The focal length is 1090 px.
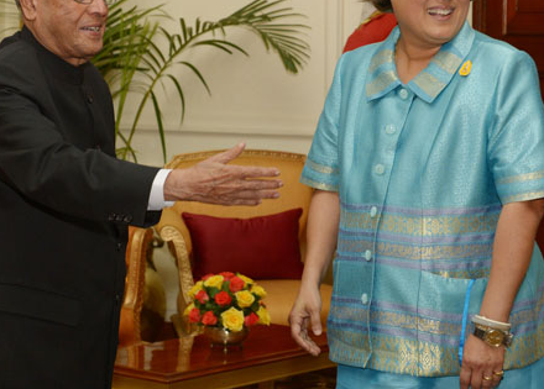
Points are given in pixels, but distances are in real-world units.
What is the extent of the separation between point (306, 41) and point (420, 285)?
3355mm

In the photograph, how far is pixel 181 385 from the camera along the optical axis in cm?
340

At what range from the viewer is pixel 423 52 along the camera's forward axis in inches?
85.5

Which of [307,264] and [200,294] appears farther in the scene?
[200,294]

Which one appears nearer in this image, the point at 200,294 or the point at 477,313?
the point at 477,313

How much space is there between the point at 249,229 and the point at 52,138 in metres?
2.82

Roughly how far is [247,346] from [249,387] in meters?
1.07

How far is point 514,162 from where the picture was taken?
201 centimetres

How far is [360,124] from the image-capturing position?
219 centimetres

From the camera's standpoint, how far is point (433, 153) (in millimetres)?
2056

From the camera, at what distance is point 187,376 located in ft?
11.2

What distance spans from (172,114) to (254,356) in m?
2.17

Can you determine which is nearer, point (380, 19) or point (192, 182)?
point (192, 182)

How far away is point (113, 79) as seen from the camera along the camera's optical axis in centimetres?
549

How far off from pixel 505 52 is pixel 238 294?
183cm

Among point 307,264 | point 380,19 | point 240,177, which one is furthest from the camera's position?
point 380,19

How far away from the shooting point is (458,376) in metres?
2.07

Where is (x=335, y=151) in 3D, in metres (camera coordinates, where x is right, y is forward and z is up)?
(0.13, 2.29, 0.09)

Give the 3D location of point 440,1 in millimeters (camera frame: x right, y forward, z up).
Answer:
(327, 2112, 373)

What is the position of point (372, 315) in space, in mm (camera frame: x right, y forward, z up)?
(195, 2120, -234)

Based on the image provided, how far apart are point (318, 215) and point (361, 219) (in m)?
0.21

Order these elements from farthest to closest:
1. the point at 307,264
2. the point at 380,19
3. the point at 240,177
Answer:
the point at 380,19 → the point at 307,264 → the point at 240,177

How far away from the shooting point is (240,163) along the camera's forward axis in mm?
4997
